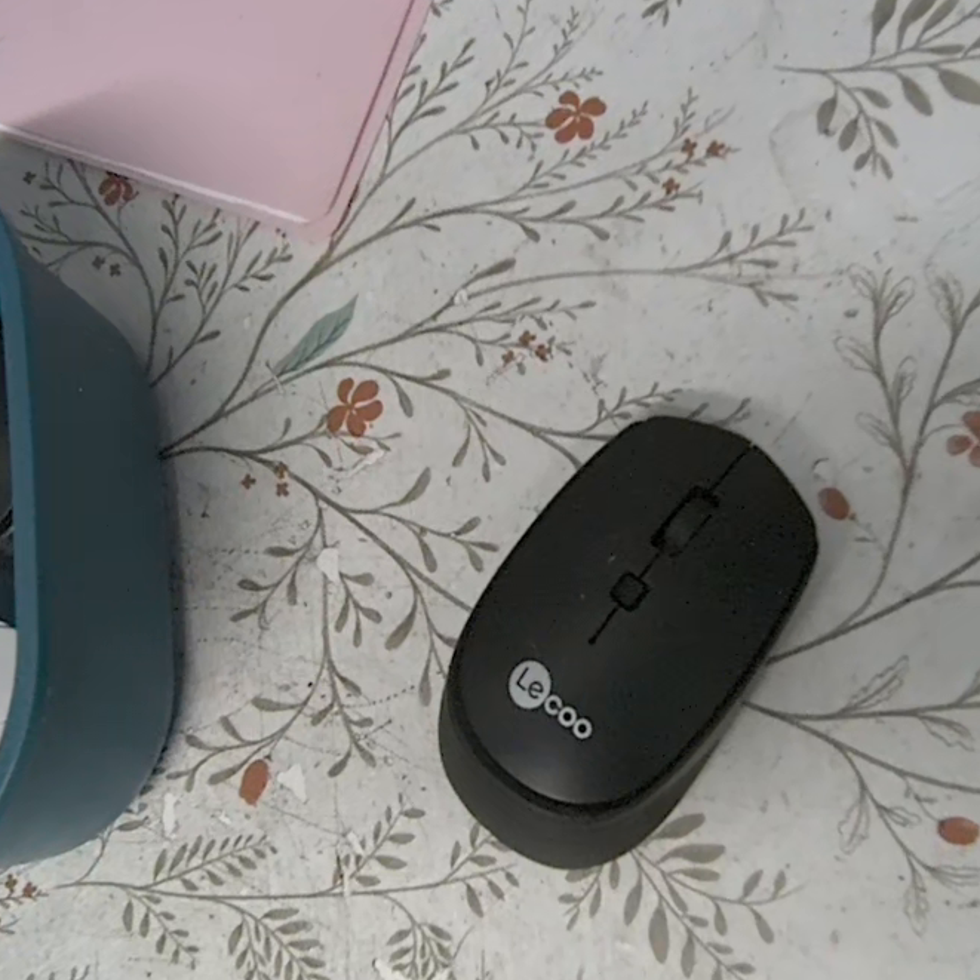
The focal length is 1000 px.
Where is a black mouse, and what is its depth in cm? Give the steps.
Pixel: (623, 642)
Endpoints: (495, 837), (743, 436)
Size in pixels = √((743 - 495)² + (837 - 436)²) = 471 px
True size ≈ 9.8 cm
Depth = focal length · true size / size in pixels = 1000 · 9.8 / 471 = 20.8 cm
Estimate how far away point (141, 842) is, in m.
0.26
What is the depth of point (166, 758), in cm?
26.4
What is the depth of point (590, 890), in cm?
23.0
